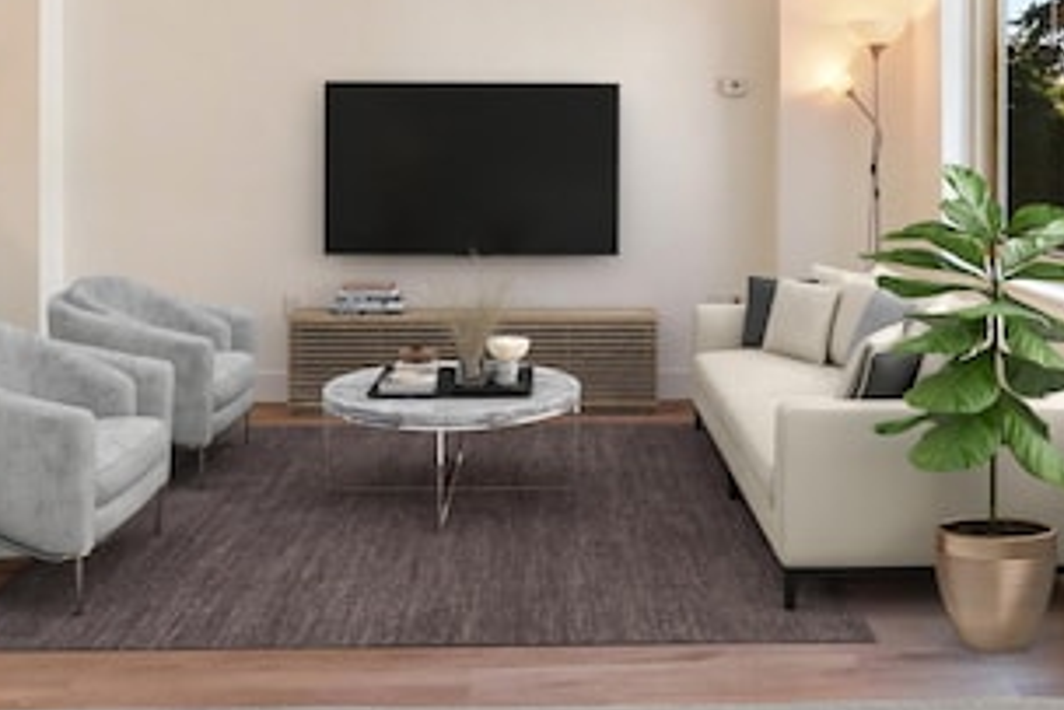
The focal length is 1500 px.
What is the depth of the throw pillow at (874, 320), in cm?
537.1
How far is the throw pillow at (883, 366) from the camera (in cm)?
437.1
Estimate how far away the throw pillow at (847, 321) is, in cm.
582.6
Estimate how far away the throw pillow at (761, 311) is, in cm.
649.0
